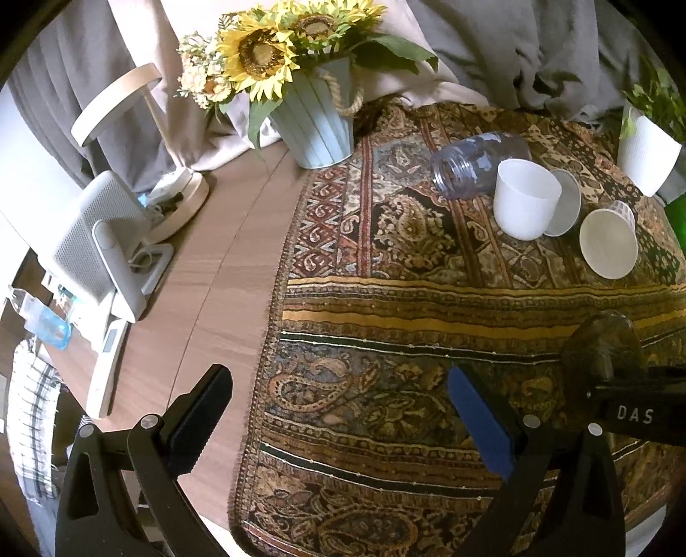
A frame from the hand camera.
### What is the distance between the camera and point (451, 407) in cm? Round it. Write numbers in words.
seventeen centimetres

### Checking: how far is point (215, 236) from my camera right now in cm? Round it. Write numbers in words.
thirty-five centimetres

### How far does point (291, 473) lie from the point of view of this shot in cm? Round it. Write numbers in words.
seventeen centimetres

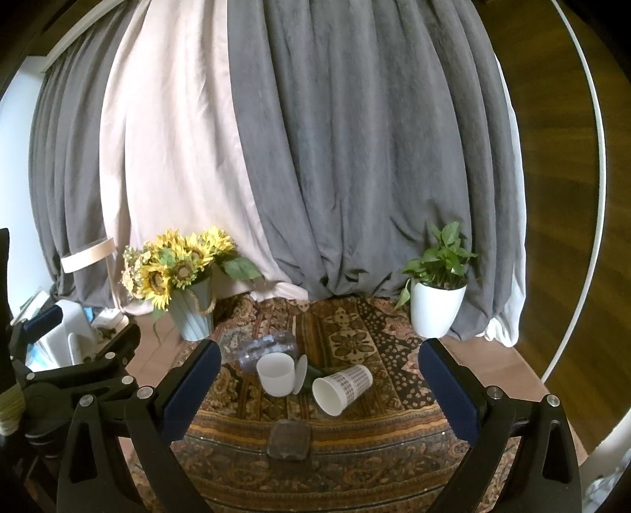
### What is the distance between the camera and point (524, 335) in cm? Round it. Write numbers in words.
forty-four centimetres

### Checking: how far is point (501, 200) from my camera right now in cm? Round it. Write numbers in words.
forty-one centimetres

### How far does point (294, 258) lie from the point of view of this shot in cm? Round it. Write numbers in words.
sixty-nine centimetres

